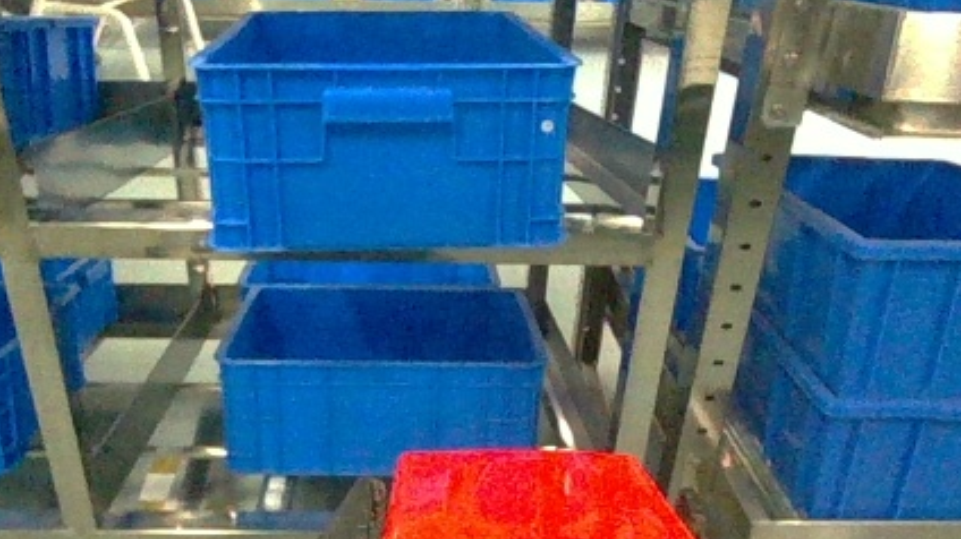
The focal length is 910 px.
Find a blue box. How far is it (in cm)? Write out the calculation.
Pixel: (343, 379)
Edges: (223, 380), (542, 380)
Apparent span = 542 − 223 = 319 px
Physical span ≈ 40.7 cm
Depth = focal length × physical span / apparent span = 910 × 40.7 / 319 = 116.1 cm
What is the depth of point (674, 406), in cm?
114.0
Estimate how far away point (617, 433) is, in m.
1.047
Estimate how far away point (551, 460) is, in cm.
10.1
